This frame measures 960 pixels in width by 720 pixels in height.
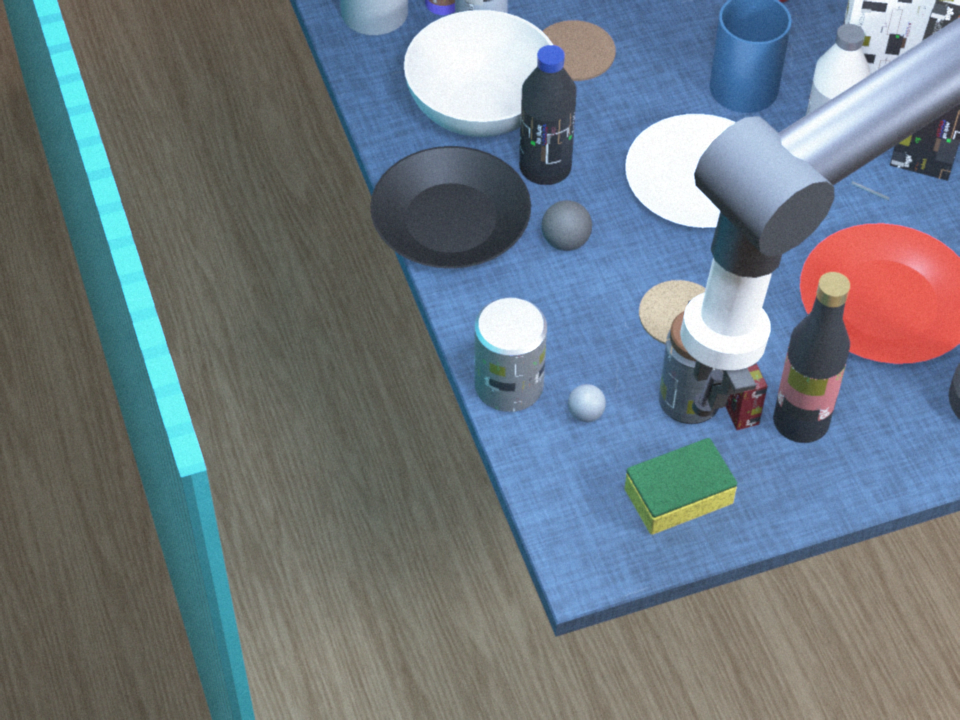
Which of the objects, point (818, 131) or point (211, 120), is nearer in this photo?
point (818, 131)

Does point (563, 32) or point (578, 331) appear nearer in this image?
point (578, 331)

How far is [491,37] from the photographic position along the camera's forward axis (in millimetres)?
2362

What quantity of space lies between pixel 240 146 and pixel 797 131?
1.957 metres

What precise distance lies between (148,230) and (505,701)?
1.019m

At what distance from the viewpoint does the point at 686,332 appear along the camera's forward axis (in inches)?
62.60

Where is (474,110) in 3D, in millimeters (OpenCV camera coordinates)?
(-7, -296, 2336)

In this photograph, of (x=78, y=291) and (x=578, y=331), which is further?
(x=78, y=291)

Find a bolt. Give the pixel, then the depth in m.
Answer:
[703,398], 1.658 m

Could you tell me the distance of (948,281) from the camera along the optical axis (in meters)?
2.179

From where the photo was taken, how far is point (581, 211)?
2.181 metres

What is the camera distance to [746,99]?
7.620 feet

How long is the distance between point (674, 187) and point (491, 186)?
0.692 ft

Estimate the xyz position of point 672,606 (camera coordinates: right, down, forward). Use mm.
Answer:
(274, 351, 2802)

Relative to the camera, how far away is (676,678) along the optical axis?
107.70 inches

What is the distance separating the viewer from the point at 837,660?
2753 millimetres

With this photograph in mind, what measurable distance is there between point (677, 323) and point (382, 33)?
64.0 cm

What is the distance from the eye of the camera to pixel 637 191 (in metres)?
2.238

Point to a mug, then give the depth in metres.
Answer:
(749, 54), 2.264 metres
